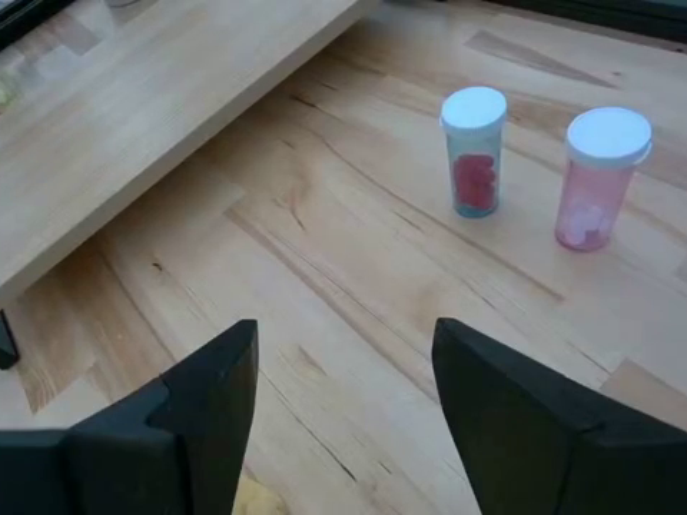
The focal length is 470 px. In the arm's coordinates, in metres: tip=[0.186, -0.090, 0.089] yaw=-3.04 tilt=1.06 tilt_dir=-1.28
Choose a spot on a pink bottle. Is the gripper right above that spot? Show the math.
Pink bottle: at (604, 175)
Spot straight below the gripper: (417, 457)
Offset right in the image ≈ 0.089 m
Offset up in the image ≈ 0.077 m
Image right, in the arm's axes = (cos(yaw), sin(yaw)) = (cos(-3.04), sin(-3.04)) = (-0.995, -0.101)
Image up, in the arm's axes = (-sin(yaw), cos(yaw)) = (0.101, -0.995)
Move = offset right · image right + offset up · image up = 0.089 · (-0.995, -0.101) + 0.077 · (0.101, -0.995) = (-0.081, -0.086) m
New position = tip + move = (0.186, -0.090) + (-0.081, -0.086) = (0.105, -0.176) m
Distance to move = √((-0.081)² + (-0.086)²) = 0.118 m
Lined up (within 0.02 m)? 0.118 ≥ 0.02, so no
